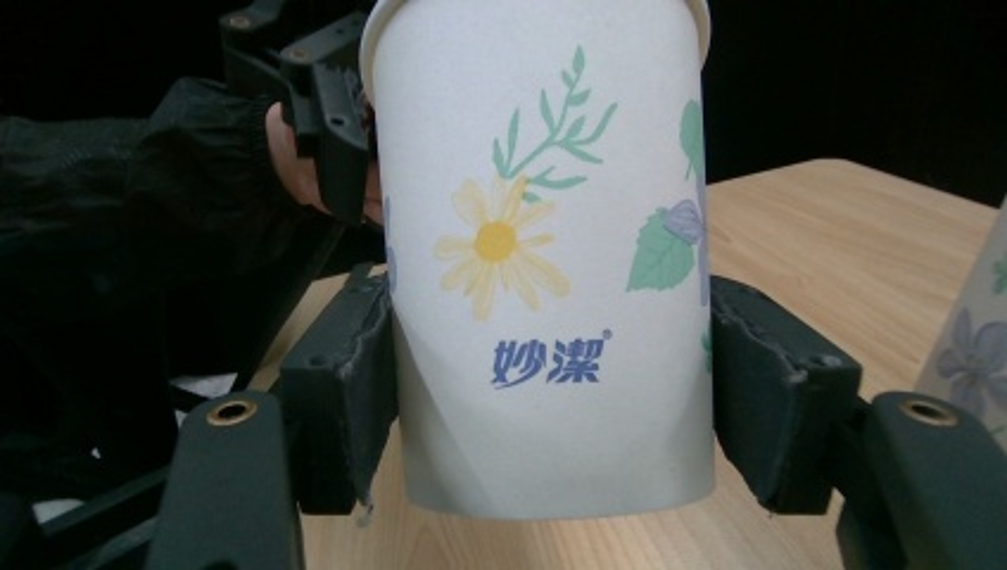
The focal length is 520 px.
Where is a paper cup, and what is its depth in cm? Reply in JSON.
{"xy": [533, 93], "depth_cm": 7.0}
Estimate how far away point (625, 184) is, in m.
0.072
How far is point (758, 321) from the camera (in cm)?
7.9
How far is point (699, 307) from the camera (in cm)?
7.9
